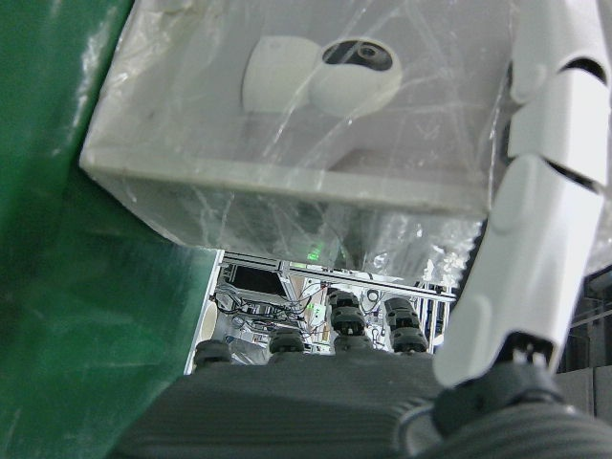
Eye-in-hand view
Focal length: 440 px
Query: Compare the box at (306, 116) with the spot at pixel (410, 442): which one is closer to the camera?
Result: spot at pixel (410, 442)
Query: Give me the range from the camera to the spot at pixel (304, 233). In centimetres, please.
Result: 13.5
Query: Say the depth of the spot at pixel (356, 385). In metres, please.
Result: 0.086
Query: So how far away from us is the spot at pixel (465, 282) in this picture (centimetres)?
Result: 8.5
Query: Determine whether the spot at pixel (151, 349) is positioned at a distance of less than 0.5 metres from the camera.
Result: yep
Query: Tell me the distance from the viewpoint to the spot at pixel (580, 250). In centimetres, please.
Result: 7.1
